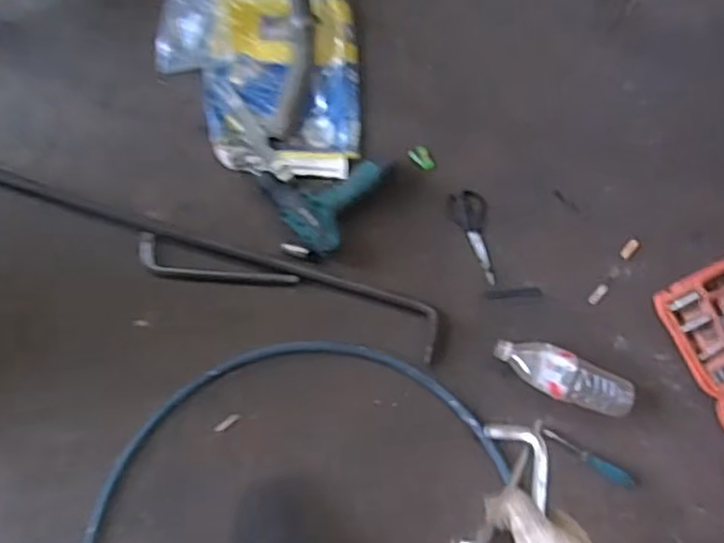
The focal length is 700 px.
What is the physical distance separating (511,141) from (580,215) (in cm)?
17.1

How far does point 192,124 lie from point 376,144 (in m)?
0.308

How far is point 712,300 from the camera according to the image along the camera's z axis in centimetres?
114.8

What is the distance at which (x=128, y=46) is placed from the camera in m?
1.214

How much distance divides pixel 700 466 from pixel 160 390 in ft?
2.869

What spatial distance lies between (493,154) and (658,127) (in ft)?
0.956

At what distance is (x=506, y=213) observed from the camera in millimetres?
1172

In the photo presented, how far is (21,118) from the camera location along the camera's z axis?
1.179 metres

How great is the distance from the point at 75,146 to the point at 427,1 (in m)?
0.655

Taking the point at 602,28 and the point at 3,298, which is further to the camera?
the point at 602,28

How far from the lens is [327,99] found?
1165 millimetres

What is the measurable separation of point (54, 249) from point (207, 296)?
0.825 feet

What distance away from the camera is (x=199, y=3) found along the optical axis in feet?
3.777

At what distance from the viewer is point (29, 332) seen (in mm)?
1098

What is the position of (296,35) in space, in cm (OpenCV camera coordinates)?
(-11.0, -39.5, 116.4)

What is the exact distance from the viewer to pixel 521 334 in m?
1.139

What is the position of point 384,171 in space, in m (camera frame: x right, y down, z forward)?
(0.038, -0.166, 1.155)

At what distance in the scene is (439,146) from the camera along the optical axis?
1175 mm

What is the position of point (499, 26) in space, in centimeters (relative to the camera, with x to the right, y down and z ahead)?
(24.0, -42.7, 121.6)
